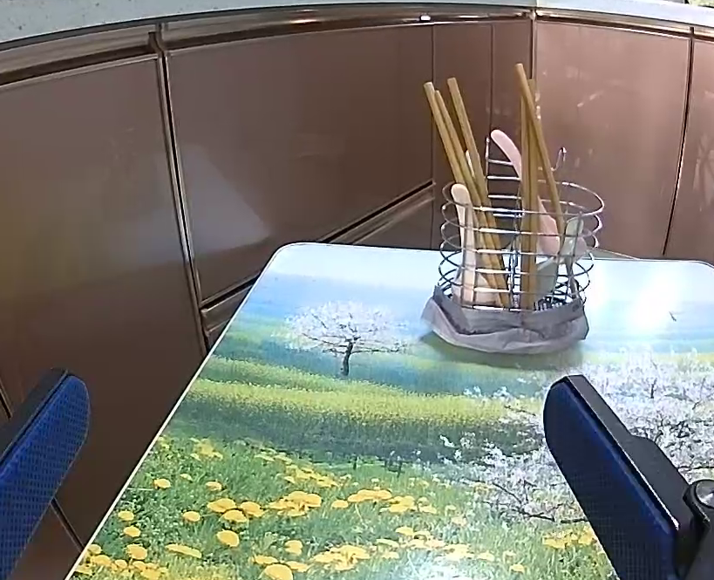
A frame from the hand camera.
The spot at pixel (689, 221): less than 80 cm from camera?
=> no
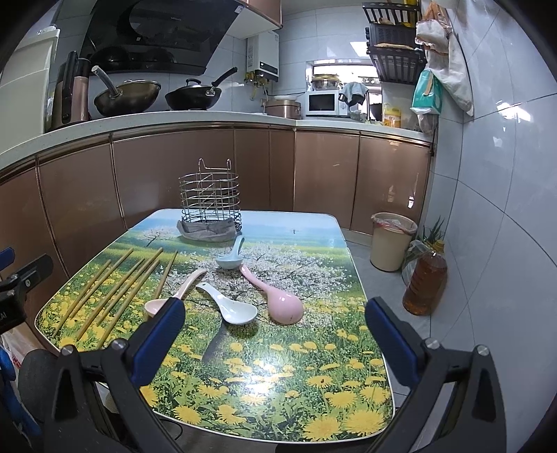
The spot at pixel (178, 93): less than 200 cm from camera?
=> yes
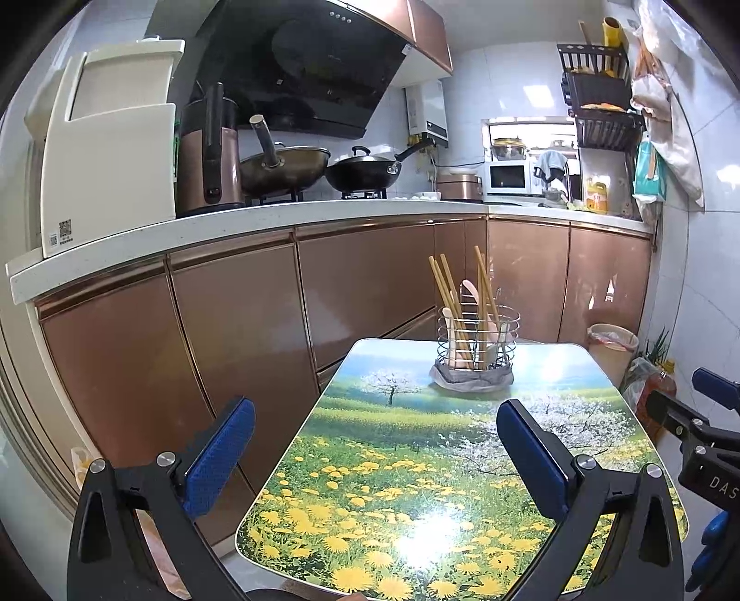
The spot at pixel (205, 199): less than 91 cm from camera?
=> yes
